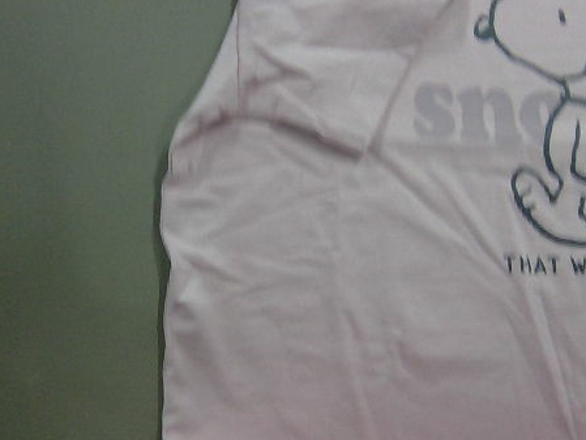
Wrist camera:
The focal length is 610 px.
I want to know how far the spot at pixel (346, 15) is from the camera. No need to be exact. -> 380 mm
How far away from the viewer does the spot at pixel (107, 255) sit? No need to be exact. -> 331 mm
Along the viewing direction, how far away is the spot at pixel (402, 225)? No need to be exact. -> 366 mm
how far is the spot at pixel (149, 310) from the spot at pixel (402, 225) in real life
No need to be exact. -> 156 mm
What's the distance from my viewpoint to the spot at pixel (61, 225)? No need to be exact. -> 330 mm
Please report the distance between the lens and the spot at pixel (149, 310). No need to be exact. -> 331 mm
Under 220 mm from the camera, the spot at pixel (140, 413)? Answer yes or no. -> no
distance camera the spot at pixel (92, 303)
No need to be exact. -> 326 mm
